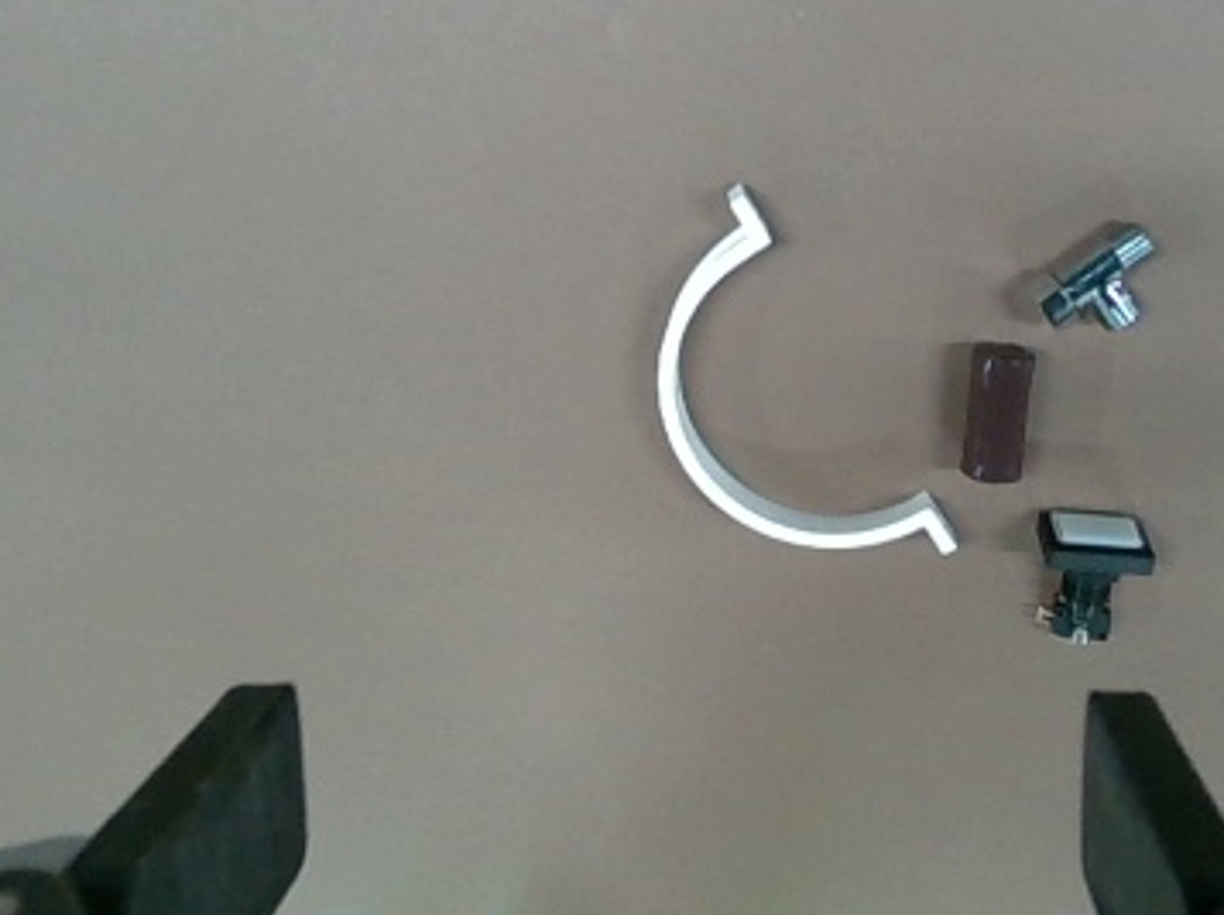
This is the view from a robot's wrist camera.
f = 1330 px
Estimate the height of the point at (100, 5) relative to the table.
roughly 0 cm
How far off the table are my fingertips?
roughly 46 cm
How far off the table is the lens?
roughly 61 cm
